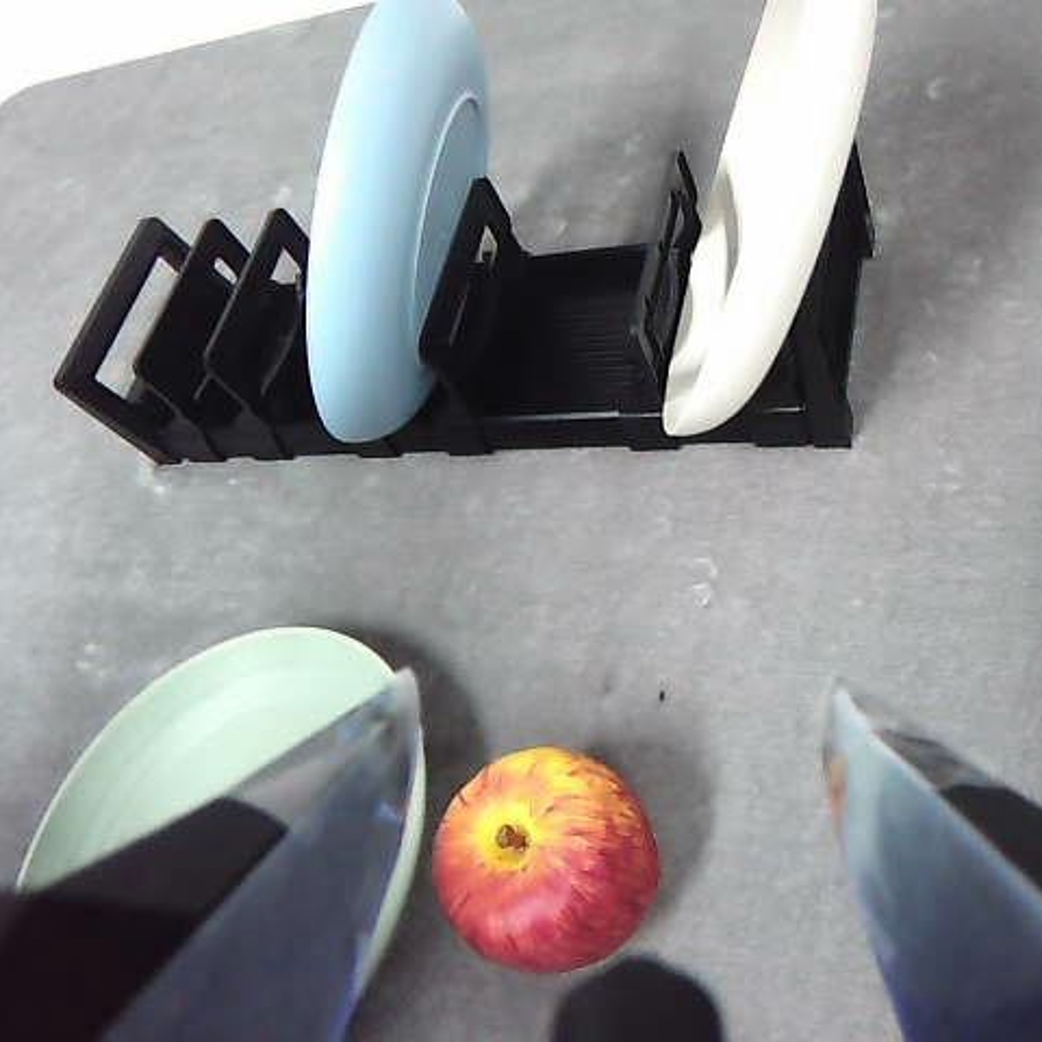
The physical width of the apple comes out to 7 centimetres.
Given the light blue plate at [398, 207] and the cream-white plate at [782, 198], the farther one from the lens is the light blue plate.
